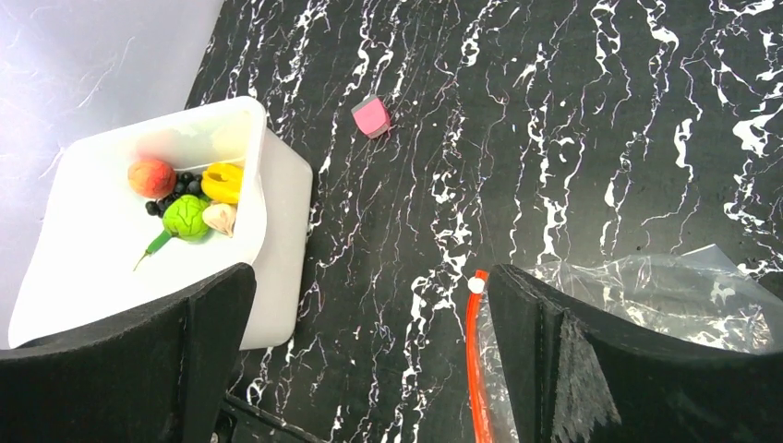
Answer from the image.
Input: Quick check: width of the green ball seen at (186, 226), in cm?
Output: 5.7cm
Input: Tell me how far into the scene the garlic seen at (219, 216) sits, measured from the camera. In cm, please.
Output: 58.7cm
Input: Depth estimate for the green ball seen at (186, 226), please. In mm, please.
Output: 599mm
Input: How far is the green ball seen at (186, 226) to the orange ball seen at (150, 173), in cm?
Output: 9.9cm
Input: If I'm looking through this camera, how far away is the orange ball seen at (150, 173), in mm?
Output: 603mm
